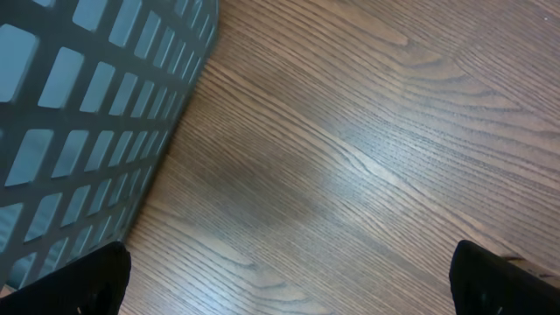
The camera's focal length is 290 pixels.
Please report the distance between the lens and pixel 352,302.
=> Approx. 303 mm.
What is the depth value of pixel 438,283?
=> Approx. 295 mm.
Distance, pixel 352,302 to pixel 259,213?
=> Approx. 137 mm.
